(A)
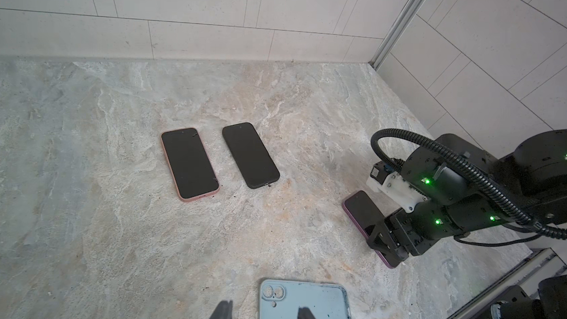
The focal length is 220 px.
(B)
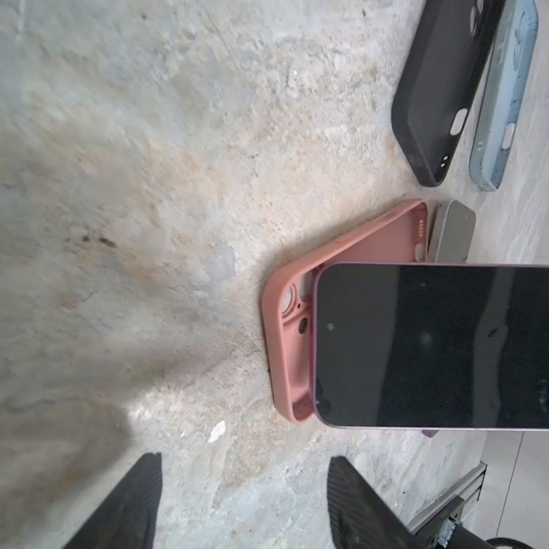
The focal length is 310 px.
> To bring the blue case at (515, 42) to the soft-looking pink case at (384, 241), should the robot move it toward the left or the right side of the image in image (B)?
Left.
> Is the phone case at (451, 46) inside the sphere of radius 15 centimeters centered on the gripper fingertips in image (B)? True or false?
False.
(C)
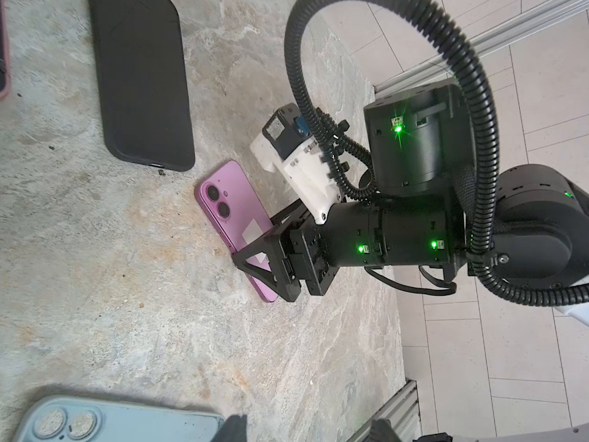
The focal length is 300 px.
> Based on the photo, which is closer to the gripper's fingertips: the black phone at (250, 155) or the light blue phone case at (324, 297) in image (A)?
The light blue phone case.
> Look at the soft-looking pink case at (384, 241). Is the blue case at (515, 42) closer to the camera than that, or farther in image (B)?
Farther.
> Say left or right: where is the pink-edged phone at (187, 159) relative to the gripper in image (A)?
Left.
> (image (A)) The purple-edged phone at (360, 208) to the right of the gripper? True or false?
True.
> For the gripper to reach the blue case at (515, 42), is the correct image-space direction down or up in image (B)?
Up.
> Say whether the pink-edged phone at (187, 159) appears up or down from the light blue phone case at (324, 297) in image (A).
Up.
